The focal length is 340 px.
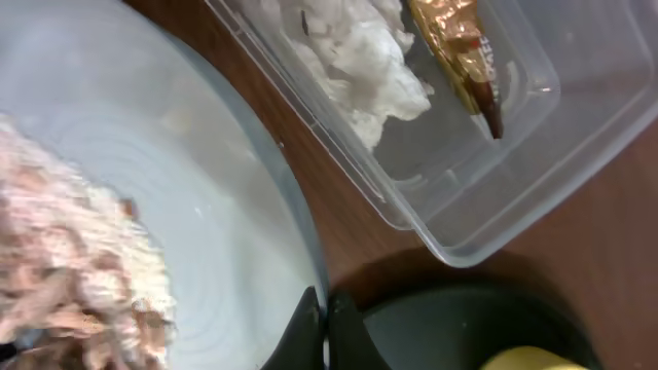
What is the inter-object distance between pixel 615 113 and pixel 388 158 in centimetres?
14.8

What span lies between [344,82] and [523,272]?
9.80 inches

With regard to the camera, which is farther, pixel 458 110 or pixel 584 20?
pixel 458 110

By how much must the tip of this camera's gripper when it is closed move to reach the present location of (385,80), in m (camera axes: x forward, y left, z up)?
(0.127, -0.038, 0.104)

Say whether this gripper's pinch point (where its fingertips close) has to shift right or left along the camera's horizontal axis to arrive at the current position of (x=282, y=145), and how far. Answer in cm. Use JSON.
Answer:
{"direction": "left", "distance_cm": 3.6}

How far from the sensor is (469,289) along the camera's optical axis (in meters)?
0.304

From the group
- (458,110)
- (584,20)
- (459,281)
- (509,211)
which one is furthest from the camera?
(459,281)

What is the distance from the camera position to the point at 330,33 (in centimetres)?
22.4

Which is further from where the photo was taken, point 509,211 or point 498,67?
point 498,67

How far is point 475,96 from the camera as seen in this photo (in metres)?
0.241

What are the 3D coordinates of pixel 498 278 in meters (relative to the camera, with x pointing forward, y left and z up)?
(0.313, -0.158, -0.087)

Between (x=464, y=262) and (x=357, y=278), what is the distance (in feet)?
0.399

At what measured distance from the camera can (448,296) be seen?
0.302m

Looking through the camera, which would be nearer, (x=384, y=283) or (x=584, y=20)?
(x=584, y=20)

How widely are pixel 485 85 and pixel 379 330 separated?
0.218 meters

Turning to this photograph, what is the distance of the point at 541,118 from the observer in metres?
0.289

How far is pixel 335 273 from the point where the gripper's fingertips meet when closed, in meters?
0.191

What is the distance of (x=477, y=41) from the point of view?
0.751ft

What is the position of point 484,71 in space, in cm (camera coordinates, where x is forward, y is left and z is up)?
(23.1, -10.8, 8.0)

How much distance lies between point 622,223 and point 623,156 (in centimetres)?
6.8

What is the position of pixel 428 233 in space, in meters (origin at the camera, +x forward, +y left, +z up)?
(0.176, -0.052, -0.025)

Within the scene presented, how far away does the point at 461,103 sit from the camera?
0.272 metres

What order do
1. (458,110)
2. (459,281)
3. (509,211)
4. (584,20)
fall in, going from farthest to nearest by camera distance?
(459,281) → (458,110) → (584,20) → (509,211)

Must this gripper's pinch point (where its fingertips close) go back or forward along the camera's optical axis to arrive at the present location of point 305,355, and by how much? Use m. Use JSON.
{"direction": "back", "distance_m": 0.036}

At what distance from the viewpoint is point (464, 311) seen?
308mm

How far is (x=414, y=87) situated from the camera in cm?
22.6

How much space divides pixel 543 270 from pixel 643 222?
0.394ft
